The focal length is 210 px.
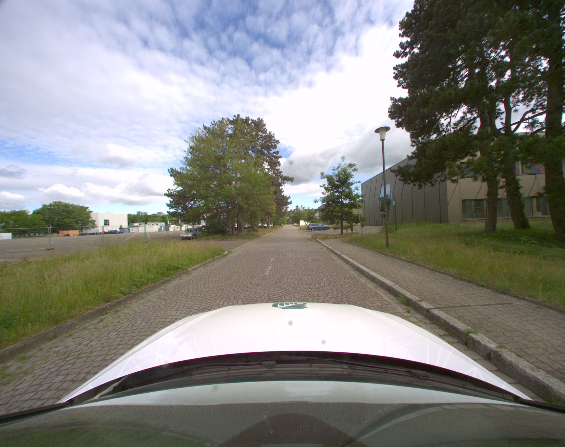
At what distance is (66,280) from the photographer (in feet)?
14.2

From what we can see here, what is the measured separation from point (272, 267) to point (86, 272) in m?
4.98

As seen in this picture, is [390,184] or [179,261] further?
[390,184]

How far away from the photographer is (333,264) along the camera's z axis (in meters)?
7.92

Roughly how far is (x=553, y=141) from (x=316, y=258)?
28.1 feet

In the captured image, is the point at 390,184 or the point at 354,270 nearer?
the point at 354,270

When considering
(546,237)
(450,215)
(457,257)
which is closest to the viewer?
(457,257)

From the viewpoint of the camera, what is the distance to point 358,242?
41.9 feet

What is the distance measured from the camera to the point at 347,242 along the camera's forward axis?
563 inches

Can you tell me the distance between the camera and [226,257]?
11252 millimetres

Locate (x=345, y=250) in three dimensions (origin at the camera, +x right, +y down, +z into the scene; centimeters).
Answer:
(305, 141, 1085)

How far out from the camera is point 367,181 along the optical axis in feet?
152

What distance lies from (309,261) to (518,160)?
27.1ft

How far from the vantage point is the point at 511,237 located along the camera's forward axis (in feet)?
35.1

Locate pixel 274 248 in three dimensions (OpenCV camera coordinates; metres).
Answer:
(-0.72, 1.63, 13.23)

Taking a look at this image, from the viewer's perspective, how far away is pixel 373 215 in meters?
43.9

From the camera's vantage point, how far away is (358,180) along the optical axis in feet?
67.3

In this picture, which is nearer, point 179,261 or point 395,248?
point 179,261

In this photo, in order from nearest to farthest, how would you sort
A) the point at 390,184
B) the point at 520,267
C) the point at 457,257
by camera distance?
1. the point at 520,267
2. the point at 457,257
3. the point at 390,184

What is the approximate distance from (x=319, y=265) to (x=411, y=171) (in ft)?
28.5

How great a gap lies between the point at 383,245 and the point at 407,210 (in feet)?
82.6

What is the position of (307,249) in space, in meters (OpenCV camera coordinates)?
(1.28, 1.61, 12.79)

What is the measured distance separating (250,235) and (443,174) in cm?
2111
